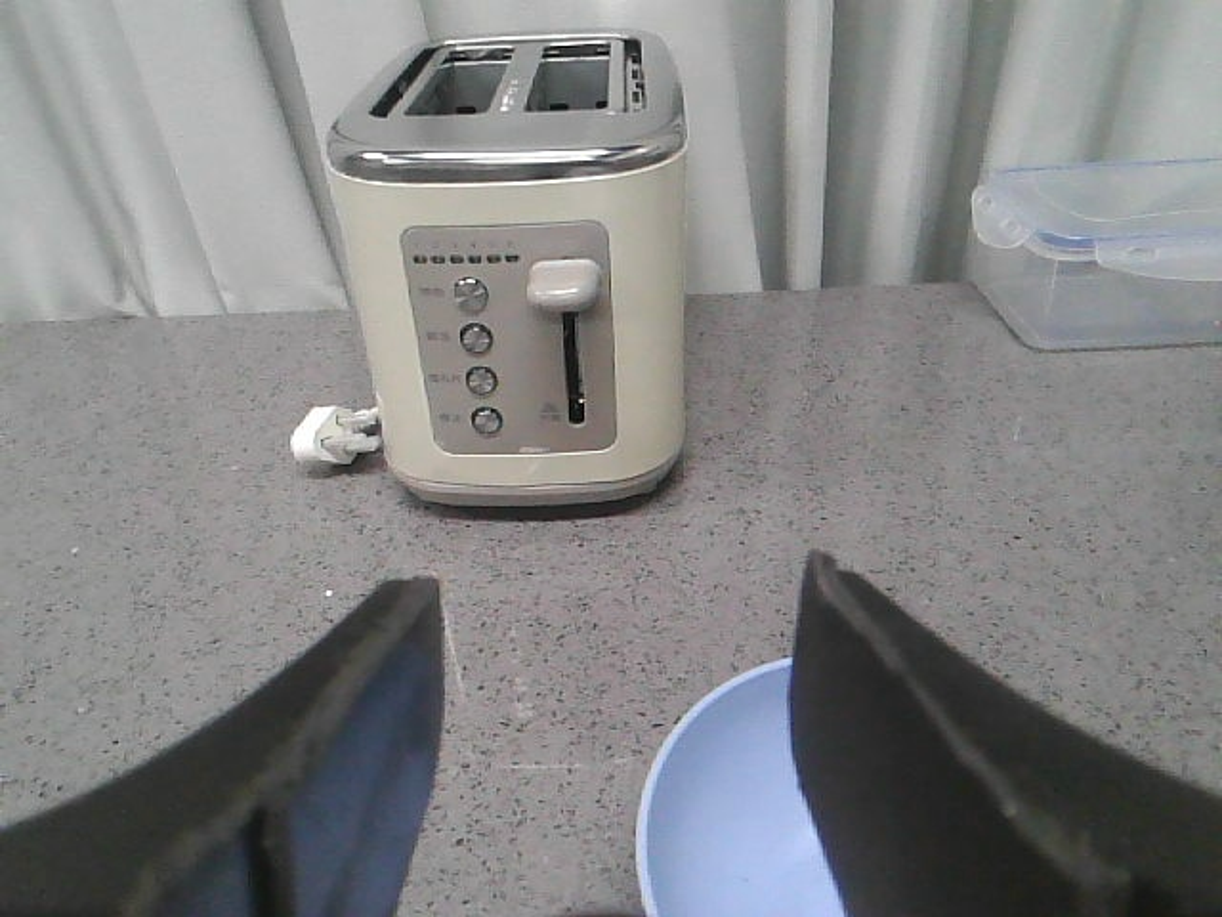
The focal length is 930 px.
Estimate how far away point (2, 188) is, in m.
0.624
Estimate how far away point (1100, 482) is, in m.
0.464
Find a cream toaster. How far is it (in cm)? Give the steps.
Pixel: (506, 170)
Edges: (351, 280), (682, 261)
Size in the image = sqrt((682 - 351)**2 + (280 - 261)**2) = 332 px
Physical size ~ 14.0 cm
Distance = focal length * physical size / size in the image = 930 * 14.0 / 332 = 39.2 cm
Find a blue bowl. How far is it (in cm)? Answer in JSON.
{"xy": [728, 841], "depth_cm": 29.2}
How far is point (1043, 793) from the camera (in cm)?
6.9
